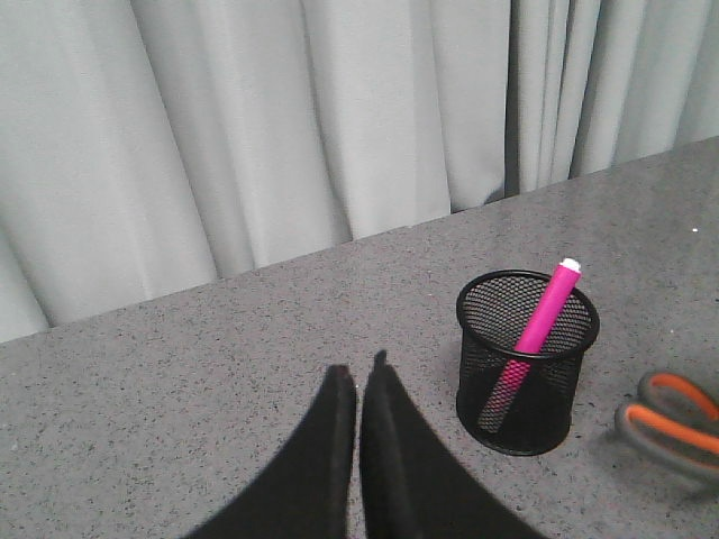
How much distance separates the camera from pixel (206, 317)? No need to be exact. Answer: 52 centimetres
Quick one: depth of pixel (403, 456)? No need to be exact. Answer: 8 centimetres
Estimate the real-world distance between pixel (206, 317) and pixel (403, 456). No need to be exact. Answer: 47 centimetres
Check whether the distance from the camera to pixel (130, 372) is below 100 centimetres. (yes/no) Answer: yes
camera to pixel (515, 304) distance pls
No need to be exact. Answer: 41 centimetres
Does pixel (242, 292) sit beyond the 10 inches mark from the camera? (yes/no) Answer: yes
